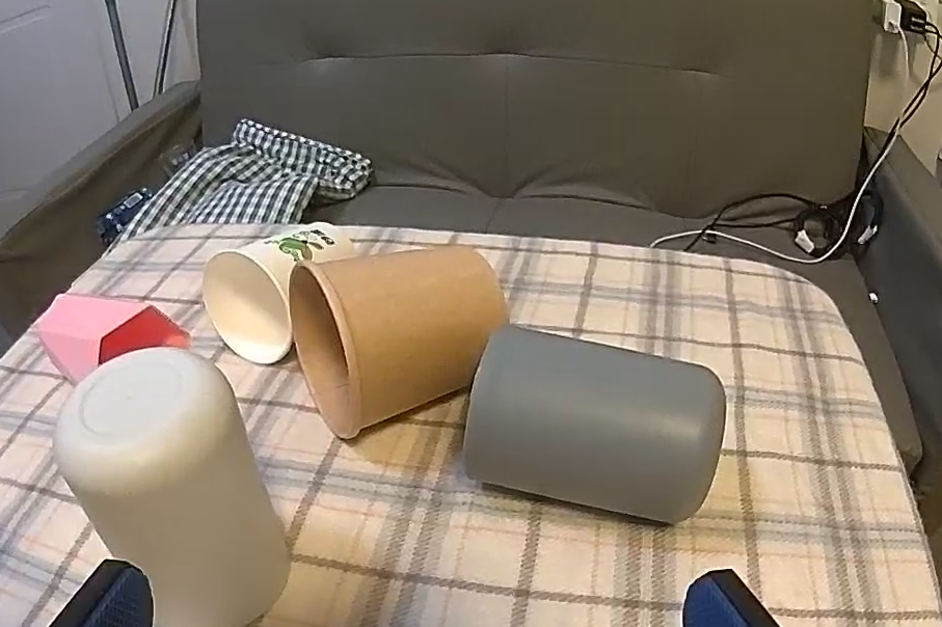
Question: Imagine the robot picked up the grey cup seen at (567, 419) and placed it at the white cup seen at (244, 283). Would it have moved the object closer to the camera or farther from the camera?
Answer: farther

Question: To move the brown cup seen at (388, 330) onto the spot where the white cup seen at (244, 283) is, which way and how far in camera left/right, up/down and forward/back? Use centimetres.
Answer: 8.7 left, 3.4 up and 7.8 forward

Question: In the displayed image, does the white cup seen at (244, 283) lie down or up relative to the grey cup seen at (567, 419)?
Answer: up

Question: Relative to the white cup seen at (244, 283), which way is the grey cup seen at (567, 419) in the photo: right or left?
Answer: right

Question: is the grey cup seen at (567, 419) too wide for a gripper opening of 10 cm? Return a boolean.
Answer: False

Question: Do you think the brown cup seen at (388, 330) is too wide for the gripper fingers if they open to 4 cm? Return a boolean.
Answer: True

